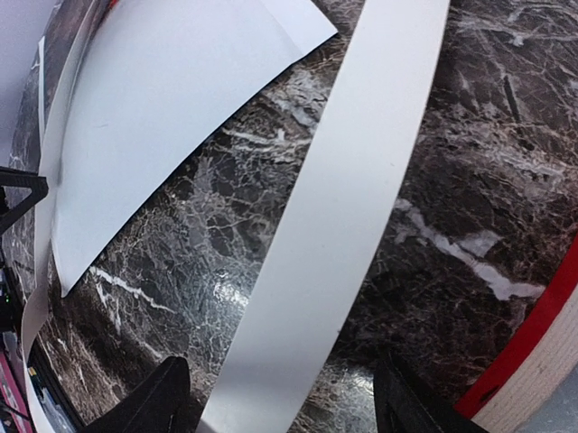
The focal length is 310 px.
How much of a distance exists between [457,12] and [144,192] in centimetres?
17.0

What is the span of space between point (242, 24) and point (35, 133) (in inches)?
13.98

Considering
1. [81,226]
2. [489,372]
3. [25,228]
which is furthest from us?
[25,228]

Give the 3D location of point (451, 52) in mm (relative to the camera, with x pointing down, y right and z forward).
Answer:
(-57, 59, 86)

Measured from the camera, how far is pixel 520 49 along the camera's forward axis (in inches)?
2.87

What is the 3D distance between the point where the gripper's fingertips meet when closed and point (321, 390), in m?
0.029

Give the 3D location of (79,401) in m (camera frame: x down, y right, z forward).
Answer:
(0.203, -0.221, 0.247)

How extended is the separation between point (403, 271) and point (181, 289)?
107 mm

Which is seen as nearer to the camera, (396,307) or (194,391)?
(396,307)

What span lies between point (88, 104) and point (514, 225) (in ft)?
0.909

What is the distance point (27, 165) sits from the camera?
32.4cm

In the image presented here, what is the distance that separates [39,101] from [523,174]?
0.487 meters

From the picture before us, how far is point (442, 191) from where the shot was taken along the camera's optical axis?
9.0 centimetres

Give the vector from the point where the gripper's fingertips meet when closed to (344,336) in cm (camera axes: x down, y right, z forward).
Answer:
(-0.8, 2.3, 1.3)

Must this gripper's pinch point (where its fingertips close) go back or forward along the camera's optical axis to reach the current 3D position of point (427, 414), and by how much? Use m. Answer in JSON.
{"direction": "back", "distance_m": 0.037}

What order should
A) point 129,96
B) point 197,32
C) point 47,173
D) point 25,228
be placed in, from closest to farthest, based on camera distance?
point 197,32 → point 129,96 → point 47,173 → point 25,228

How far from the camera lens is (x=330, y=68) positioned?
0.109 meters

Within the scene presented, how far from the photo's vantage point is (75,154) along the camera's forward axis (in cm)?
21.5

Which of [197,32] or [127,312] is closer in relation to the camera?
[197,32]

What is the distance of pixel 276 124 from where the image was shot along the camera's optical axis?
0.399 feet

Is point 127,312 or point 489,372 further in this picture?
point 127,312

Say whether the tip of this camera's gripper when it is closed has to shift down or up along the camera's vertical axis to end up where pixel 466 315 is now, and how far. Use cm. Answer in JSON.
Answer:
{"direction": "up", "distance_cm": 2.0}

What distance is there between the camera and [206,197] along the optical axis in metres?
0.140

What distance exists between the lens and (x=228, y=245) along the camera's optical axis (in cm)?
13.3

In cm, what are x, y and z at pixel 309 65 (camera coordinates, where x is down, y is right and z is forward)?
(-6.1, 1.1, 11.4)

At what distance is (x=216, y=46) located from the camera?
13.3 centimetres

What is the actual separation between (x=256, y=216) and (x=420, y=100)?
77 mm
